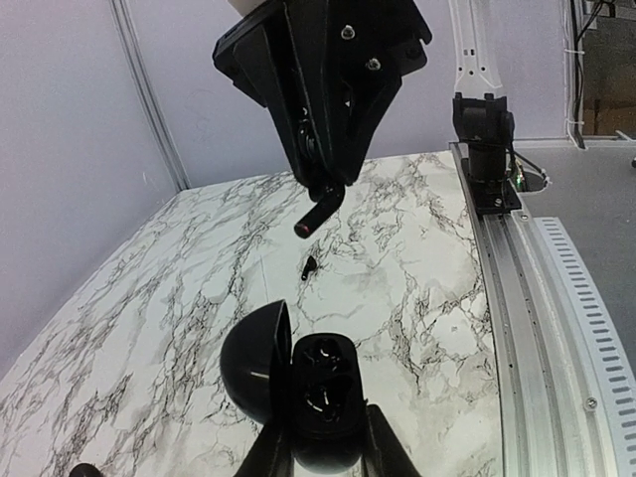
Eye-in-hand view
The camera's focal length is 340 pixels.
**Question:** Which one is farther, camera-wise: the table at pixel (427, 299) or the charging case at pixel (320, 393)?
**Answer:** Of the table at pixel (427, 299) and the charging case at pixel (320, 393), the more distant from the viewpoint is the table.

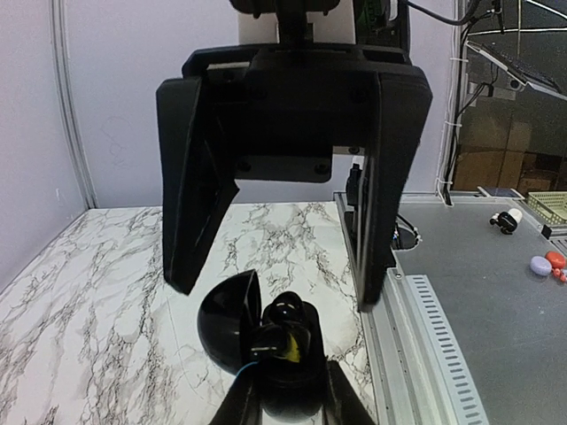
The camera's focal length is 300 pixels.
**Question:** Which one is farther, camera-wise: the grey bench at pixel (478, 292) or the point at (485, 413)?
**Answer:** Of the grey bench at pixel (478, 292) and the point at (485, 413), the more distant from the viewpoint is the grey bench at pixel (478, 292).

